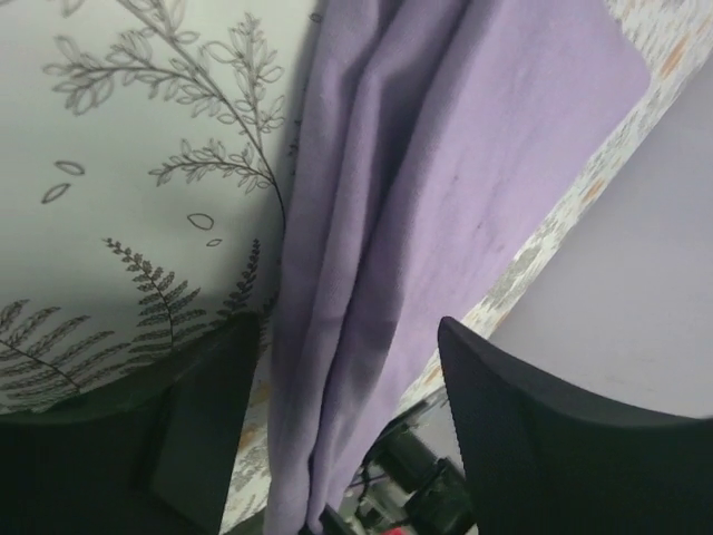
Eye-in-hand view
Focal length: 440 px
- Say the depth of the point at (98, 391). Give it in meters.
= 0.082
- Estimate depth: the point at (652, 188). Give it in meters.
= 0.639
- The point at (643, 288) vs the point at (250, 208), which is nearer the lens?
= point at (250, 208)
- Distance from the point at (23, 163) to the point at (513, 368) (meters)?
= 0.101
